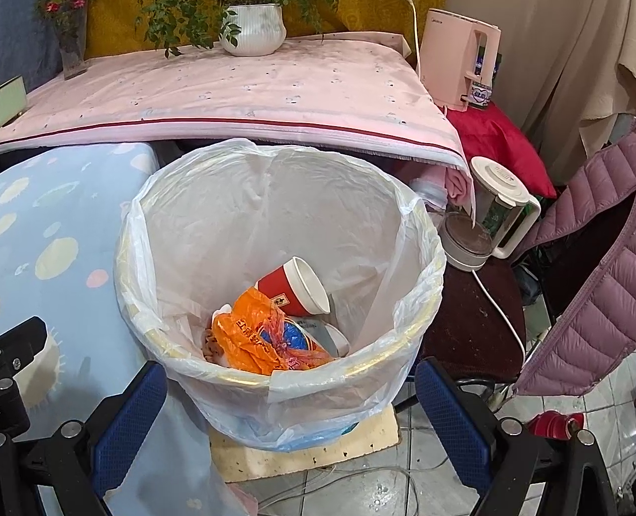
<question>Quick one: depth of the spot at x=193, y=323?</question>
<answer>About 30.0 cm</answer>
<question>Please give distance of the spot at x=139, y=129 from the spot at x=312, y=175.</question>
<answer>About 24.3 cm</answer>
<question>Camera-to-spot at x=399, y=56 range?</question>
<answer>About 66.3 cm</answer>
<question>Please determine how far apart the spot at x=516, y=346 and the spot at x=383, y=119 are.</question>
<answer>About 49.0 cm</answer>
